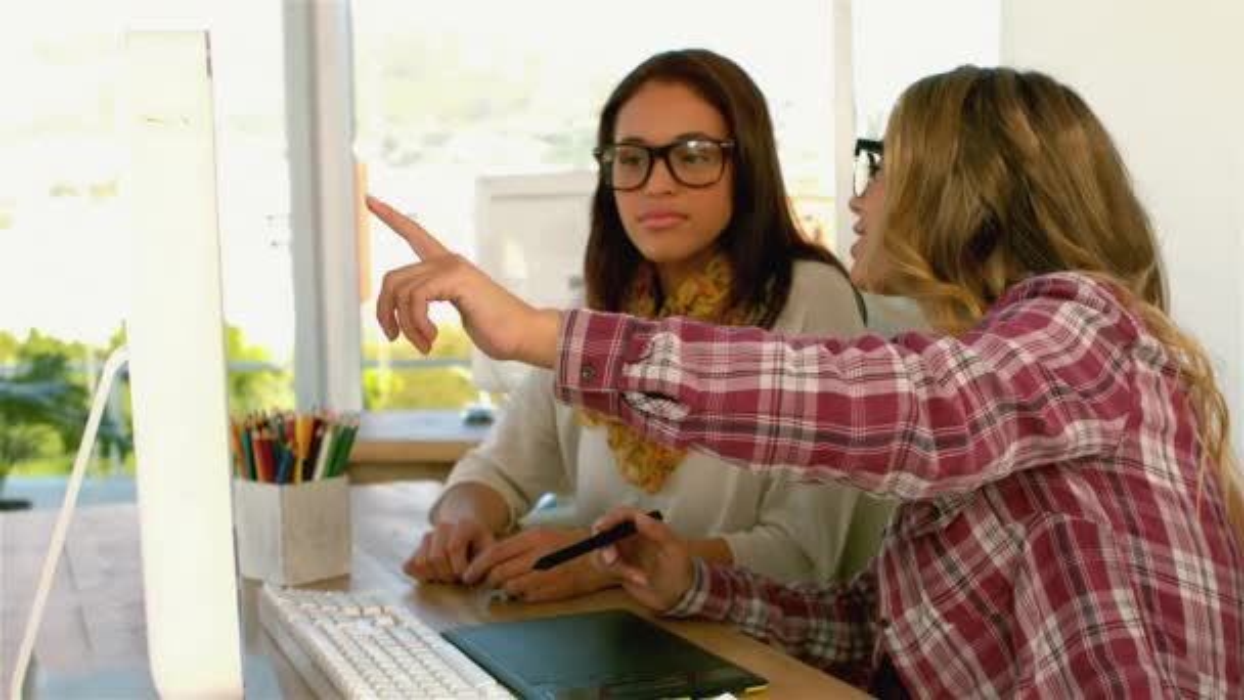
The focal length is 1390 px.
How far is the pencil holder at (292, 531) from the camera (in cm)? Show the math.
Edge pixels: (236, 530), (352, 530)
True size ≈ 12.8 cm
Size in pixels = 352 − 236 = 116 px
Depth = focal length × true size ÷ size in pixels = 1390 × 12.8 ÷ 116 = 153.4 cm
